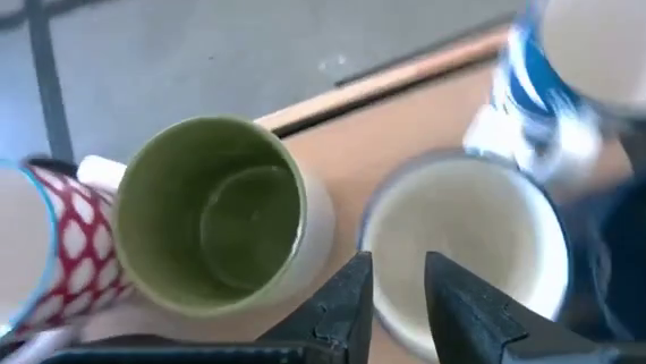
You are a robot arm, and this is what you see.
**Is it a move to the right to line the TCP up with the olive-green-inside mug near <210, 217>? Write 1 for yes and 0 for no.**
0

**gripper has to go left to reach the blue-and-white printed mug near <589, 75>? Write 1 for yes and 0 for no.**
0

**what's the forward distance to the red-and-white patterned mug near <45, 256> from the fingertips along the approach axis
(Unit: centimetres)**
Something like 4.3 centimetres.

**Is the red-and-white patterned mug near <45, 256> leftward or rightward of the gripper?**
It's left for the red-and-white patterned mug near <45, 256>.

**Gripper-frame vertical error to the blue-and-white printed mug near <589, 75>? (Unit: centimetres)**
The TCP, moving up or down in the gripper frame to center on the blue-and-white printed mug near <589, 75>, needs to go 5.3 centimetres up.

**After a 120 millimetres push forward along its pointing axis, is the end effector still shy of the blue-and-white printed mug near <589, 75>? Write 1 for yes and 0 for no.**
0

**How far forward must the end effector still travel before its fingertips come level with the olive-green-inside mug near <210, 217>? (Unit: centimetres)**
13.2 centimetres or so.

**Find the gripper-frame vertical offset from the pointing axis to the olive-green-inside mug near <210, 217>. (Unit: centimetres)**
The TCP, moving up or down in the tool frame to center on the olive-green-inside mug near <210, 217>, needs to go 3.8 centimetres down.

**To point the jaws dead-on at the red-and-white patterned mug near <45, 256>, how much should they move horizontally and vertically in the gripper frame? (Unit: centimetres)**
It's 14.9 centimetres to the left and 2.0 centimetres down in the gripper's frame.

